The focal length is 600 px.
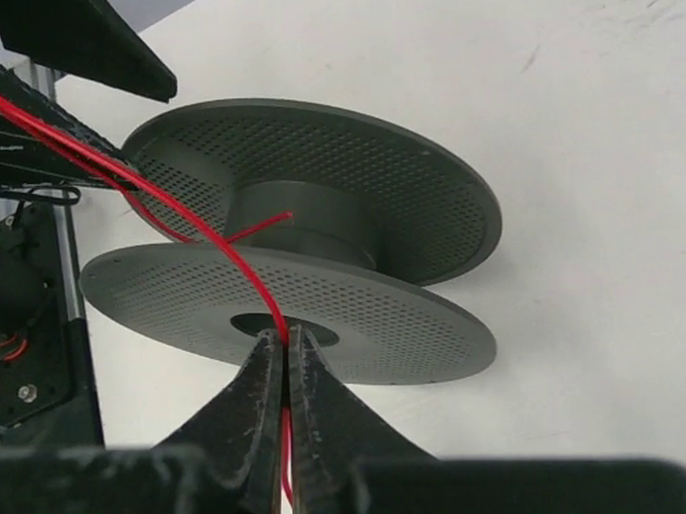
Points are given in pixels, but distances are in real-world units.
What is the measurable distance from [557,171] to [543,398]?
147 millimetres

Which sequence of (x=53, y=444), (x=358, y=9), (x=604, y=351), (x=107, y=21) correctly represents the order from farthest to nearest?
(x=358, y=9), (x=53, y=444), (x=604, y=351), (x=107, y=21)

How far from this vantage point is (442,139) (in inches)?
17.00

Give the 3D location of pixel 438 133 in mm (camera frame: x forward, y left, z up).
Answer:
(434, -67, 88)

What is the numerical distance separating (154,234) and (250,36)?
0.203m

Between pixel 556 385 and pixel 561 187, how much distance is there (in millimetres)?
127

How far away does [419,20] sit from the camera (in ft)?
1.589

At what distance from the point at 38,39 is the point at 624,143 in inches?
13.32

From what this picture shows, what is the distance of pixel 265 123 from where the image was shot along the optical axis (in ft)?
0.714

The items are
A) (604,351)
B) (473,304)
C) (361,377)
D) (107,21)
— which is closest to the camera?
(107,21)

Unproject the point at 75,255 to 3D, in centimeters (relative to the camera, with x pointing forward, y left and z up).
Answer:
(49.6, 23.0, 0.1)

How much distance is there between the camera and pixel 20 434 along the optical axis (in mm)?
433

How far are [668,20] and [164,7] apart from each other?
18.18 inches

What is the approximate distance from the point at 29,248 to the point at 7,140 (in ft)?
1.132

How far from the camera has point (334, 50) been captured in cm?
49.9

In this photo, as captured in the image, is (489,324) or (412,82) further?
(412,82)

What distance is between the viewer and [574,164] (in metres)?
0.395

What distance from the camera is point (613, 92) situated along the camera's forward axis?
0.408 meters

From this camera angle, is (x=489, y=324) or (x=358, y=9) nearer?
(x=489, y=324)

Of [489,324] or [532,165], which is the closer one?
[489,324]

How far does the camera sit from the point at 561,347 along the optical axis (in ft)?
1.149

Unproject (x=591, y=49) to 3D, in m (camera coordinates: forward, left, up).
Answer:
(0.427, -0.169, 0.142)

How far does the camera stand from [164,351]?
0.427 meters
